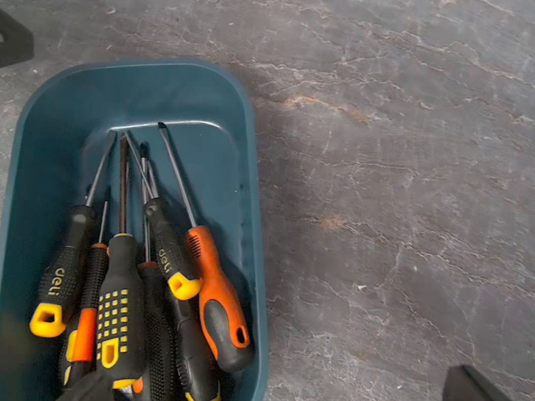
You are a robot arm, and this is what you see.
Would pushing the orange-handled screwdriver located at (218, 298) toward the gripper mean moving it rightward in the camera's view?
yes
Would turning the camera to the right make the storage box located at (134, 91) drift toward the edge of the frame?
yes
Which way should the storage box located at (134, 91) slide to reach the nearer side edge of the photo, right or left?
left
